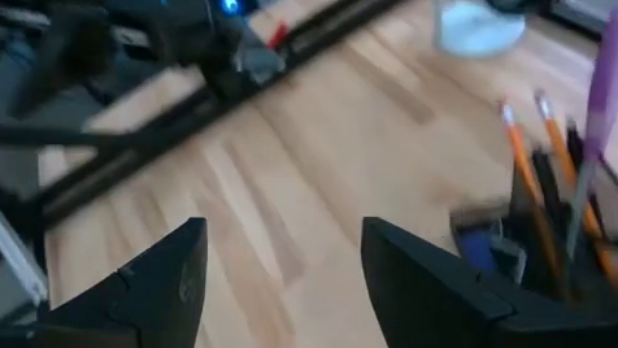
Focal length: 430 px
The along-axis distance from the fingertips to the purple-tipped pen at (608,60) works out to 19.5 centimetres.
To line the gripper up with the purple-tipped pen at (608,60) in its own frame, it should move 23.0 centimetres to the right and 2.5 centimetres up.
